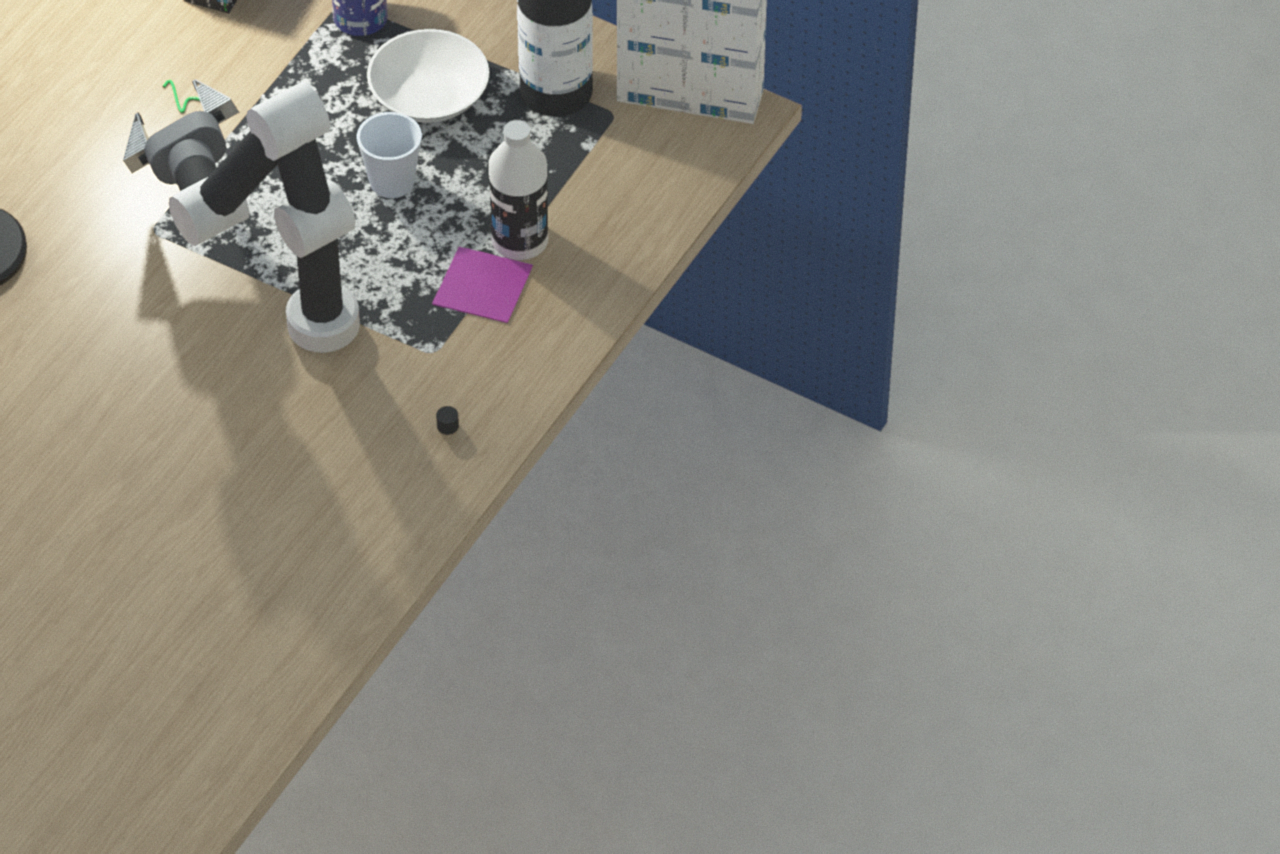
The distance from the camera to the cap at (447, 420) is 4.93 metres.
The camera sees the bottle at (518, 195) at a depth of 5.02 metres.
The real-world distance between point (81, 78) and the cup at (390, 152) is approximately 0.40 metres.
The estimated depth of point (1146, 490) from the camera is 6.05 metres.
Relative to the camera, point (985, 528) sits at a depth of 6.01 metres.
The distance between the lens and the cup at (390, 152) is 5.18 metres.
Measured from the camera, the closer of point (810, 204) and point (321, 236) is point (321, 236).
